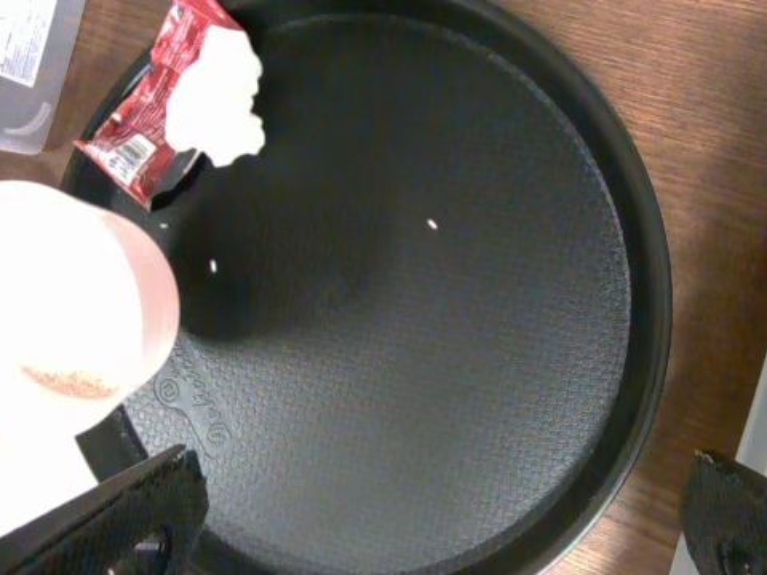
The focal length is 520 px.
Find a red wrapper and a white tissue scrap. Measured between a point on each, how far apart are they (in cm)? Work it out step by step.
Red wrapper: at (130, 150), depth ≈ 30.3 cm
White tissue scrap: at (214, 126), depth ≈ 28.2 cm
Gap in the image plane ≈ 6.0 cm
Depth gap = 30.3 - 28.2 = 2.1 cm
Distance = √(gap in the image plane² + depth gap²) = √(6.0² + 2.1²) = 6.4 cm
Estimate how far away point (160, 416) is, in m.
0.32
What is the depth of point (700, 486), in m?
0.09
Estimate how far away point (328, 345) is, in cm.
30.1
